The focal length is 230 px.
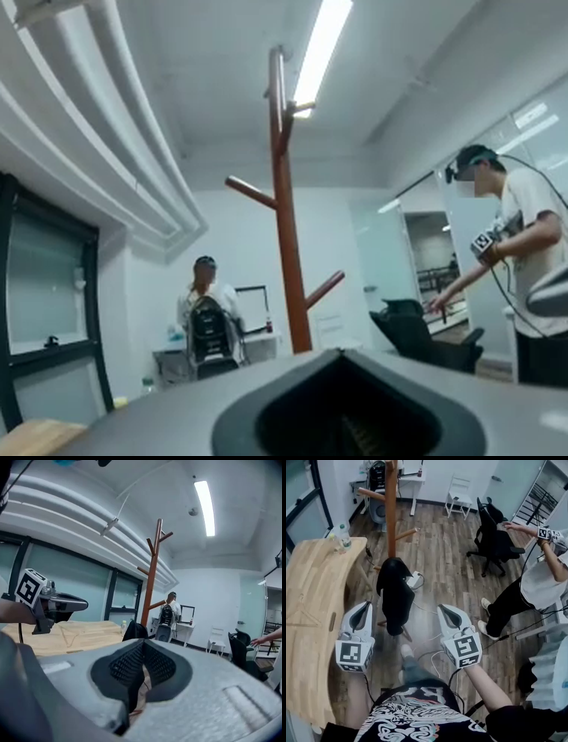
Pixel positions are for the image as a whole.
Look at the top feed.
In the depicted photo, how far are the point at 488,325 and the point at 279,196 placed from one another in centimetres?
262.6

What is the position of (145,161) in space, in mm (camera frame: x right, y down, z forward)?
(-939, -447, 1460)

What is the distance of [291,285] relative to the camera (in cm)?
35.8

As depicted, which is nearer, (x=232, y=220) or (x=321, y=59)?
(x=321, y=59)

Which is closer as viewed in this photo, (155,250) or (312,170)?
(155,250)

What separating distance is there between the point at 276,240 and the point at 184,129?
192.3 cm

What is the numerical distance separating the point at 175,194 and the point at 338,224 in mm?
2053

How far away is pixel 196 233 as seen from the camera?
2892 millimetres

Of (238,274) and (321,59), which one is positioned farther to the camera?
(238,274)

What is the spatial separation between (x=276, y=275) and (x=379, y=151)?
8.847ft

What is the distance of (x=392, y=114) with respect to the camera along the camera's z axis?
3.121 metres

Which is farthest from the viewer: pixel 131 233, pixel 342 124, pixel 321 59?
pixel 342 124

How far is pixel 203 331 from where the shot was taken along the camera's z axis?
150.8cm

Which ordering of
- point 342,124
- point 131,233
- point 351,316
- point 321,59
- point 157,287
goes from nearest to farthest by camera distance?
point 321,59
point 131,233
point 157,287
point 351,316
point 342,124

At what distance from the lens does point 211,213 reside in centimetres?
299.9

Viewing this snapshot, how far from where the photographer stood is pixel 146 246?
2219 millimetres

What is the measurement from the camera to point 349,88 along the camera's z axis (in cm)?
252.3

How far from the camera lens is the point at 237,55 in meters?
1.996

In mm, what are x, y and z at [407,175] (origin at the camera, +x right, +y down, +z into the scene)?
(1777, -795, 2973)

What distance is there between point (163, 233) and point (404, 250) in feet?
10.859

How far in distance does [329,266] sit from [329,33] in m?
2.491

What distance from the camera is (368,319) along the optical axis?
2.744 meters

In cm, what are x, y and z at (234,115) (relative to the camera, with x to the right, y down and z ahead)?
(-67.4, -143.6, 284.5)
